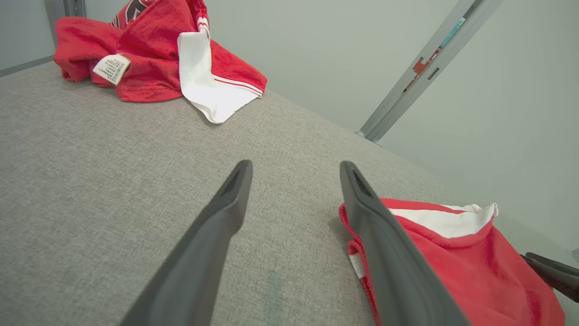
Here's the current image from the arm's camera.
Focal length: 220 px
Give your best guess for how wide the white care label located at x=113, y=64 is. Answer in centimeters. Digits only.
2.5
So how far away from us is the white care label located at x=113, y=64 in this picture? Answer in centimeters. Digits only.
21.1
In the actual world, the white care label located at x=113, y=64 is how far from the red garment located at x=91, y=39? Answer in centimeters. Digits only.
4.5
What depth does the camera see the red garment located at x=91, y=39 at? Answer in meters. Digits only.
0.219
